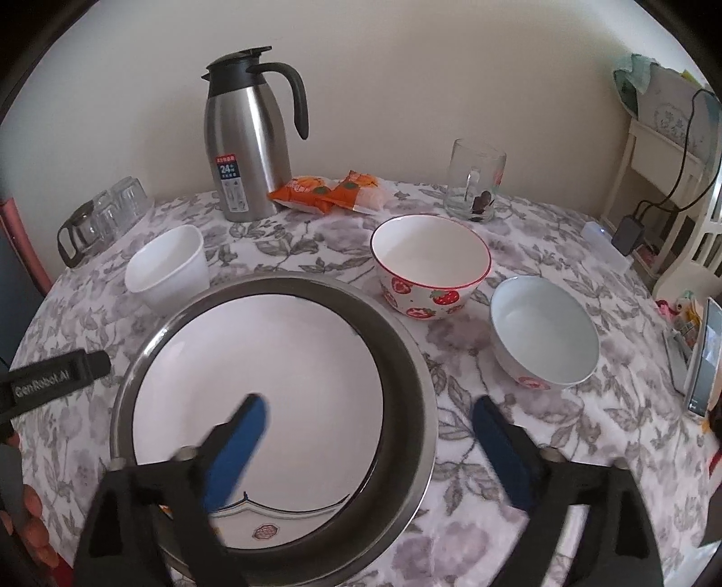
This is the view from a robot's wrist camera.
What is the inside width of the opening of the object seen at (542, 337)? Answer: 11 centimeters
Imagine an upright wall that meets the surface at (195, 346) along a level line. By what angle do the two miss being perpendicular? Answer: 42 degrees
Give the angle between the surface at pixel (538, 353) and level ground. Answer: 22 degrees
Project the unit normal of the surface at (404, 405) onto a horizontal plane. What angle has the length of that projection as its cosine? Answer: 78 degrees
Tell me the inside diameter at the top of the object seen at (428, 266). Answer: 11 centimeters
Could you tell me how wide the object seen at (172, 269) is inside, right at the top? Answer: 11 centimeters
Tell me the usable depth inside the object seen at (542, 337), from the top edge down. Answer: 4 centimeters
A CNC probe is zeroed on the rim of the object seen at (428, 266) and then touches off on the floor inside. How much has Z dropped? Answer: 5 centimeters
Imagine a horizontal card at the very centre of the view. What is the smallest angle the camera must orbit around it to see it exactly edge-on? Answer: 46 degrees
